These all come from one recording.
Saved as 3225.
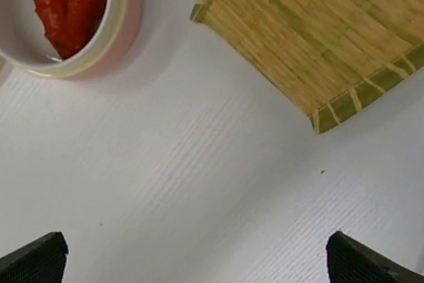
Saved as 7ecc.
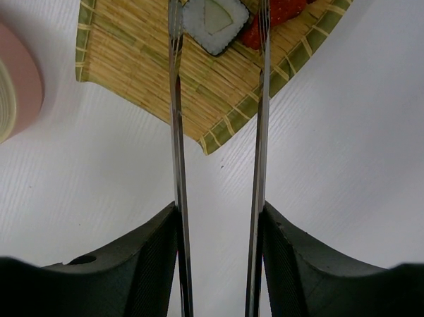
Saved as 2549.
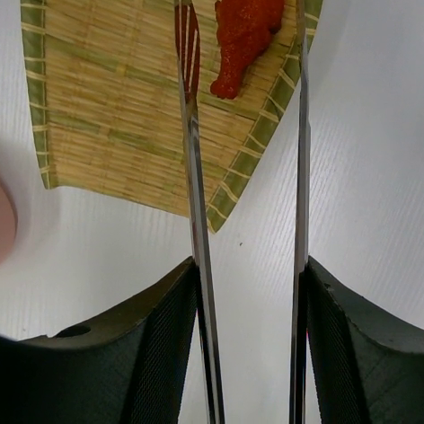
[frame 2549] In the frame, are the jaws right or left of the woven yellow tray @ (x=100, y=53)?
right
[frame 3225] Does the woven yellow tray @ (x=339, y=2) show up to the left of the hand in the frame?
No.
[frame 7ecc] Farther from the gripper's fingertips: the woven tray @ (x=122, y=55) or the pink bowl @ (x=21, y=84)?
pink bowl
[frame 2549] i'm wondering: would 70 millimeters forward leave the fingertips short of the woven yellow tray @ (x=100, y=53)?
Yes.
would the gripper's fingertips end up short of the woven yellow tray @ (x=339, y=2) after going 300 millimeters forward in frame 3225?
No.
